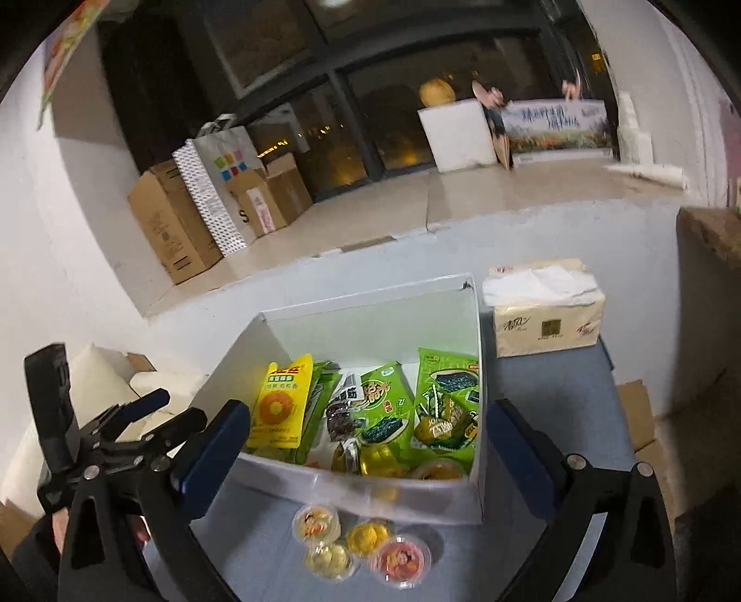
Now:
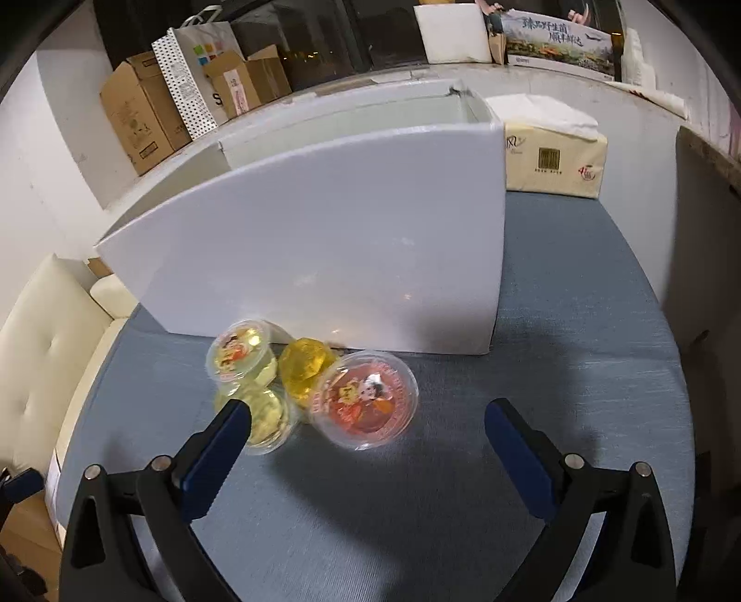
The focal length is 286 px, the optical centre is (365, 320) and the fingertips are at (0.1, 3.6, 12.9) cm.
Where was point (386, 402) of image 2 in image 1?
[413, 564]
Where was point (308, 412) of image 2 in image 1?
[367, 568]
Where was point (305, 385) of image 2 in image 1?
[366, 553]
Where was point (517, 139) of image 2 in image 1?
[522, 319]
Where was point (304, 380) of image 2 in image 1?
[365, 551]
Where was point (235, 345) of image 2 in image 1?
[313, 522]
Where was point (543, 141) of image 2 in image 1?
[546, 315]
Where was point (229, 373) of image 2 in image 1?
[312, 542]
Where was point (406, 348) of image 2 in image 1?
[427, 524]
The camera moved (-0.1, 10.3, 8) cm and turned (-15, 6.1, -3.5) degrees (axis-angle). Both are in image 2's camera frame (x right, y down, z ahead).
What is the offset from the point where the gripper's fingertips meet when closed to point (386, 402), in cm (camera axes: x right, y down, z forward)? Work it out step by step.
In image 1: (413, 564)
Lens distortion: too large to triangulate
Depth by eye ≈ 11.7 cm
Right of the camera ≈ 0.9 cm
Down from the camera ≈ 3.5 cm
Offset = (right, down, depth) − fingertips = (0.9, 3.5, 11.7) − (0.1, 3.6, 12.9) = (0.8, -0.1, -1.2) cm
If I closed now, would that point be between the fingertips? yes
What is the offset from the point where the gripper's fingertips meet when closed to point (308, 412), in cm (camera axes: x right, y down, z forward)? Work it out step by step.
In image 1: (367, 568)
Lens distortion: too large to triangulate
Depth by eye ≈ 15.3 cm
Right of the camera ≈ -3.2 cm
Down from the camera ≈ 5.2 cm
Offset = (right, down, depth) − fingertips = (-3.2, 5.2, 15.3) − (0.1, 3.6, 12.9) = (-3.3, 1.6, 2.4) cm
If I closed now, would that point be between the fingertips? no
